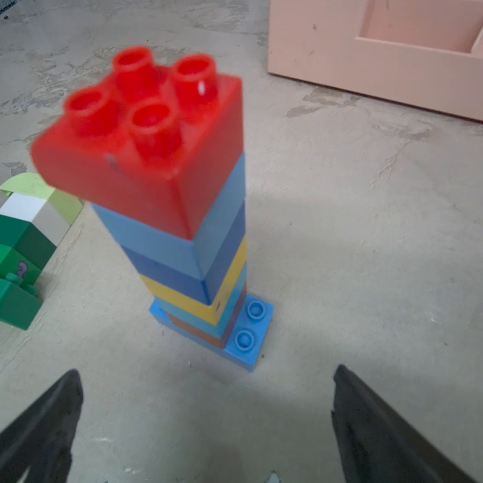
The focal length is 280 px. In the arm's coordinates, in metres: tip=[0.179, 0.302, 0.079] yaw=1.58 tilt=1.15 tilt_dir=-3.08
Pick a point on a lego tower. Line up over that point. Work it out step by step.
Lego tower: at (181, 193)
Where the gripper would land: (224, 419)
Offset right in the image ~ 0.002 m
Offset up in the image ~ 0.018 m
Image right, in the arm's axes = (cos(yaw), sin(yaw)) = (cos(1.58), sin(1.58)) = (-0.009, 1.000)
Image up, in the arm's axes = (-sin(yaw), cos(yaw)) = (-1.000, -0.009)
Move = offset right * image right + offset up * image up = 0.002 * (-0.009, 1.000) + 0.018 * (-1.000, -0.009) = (-0.018, 0.002) m
New position = tip + move = (0.179, 0.302) + (-0.018, 0.002) = (0.161, 0.304) m
Distance to move = sqrt((-0.018)**2 + 0.002**2) = 0.018 m
Lined up before moving (within 0.02 m)? 0.018 < 0.02, so yes
